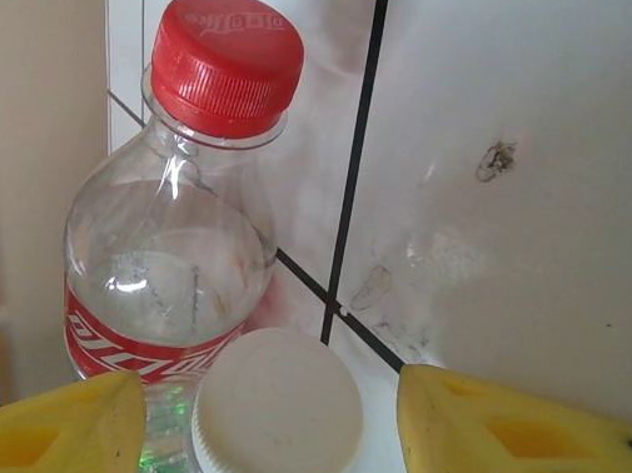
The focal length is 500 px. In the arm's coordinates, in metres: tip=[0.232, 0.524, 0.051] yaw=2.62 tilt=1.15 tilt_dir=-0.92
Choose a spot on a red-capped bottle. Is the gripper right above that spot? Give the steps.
Red-capped bottle: pixel (172, 243)
Spot straight below the gripper: (269, 394)
Gap right in the picture ~ -0.043 m
Gap up in the picture ~ 0.023 m
Picture right, in the arm's axes = (cos(yaw), sin(yaw)) = (cos(2.62), sin(2.62)) = (-0.867, 0.498)
Picture up, in the arm's axes = (-sin(yaw), cos(yaw)) = (-0.498, -0.867)
Move = gap right * picture right + gap up * picture up = -0.043 * (-0.867, 0.498) + 0.023 * (-0.498, -0.867) = (0.026, -0.041) m
Goal = tip + move = (0.232, 0.524) + (0.026, -0.041) = (0.258, 0.483) m
Length of the move = sqrt(0.026**2 + (-0.041)**2) = 0.049 m
Lined up (within 0.02 m)? 0.049 >= 0.02, so no
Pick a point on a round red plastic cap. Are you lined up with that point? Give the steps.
Round red plastic cap: pixel (227, 61)
Spot straight below the gripper: (269, 394)
Gap right in the picture ~ -0.004 m
Gap up in the picture ~ 0.062 m
Picture right, in the arm's axes = (cos(yaw), sin(yaw)) = (cos(2.62), sin(2.62)) = (-0.867, 0.498)
Picture up, in the arm's axes = (-sin(yaw), cos(yaw)) = (-0.498, -0.867)
Move = gap right * picture right + gap up * picture up = -0.004 * (-0.867, 0.498) + 0.062 * (-0.498, -0.867) = (-0.027, -0.056) m
Goal = tip + move = (0.232, 0.524) + (-0.027, -0.056) = (0.205, 0.468) m
Length of the move = sqrt((-0.027)**2 + (-0.056)**2) = 0.062 m
Lined up (within 0.02 m)? 0.062 >= 0.02, so no
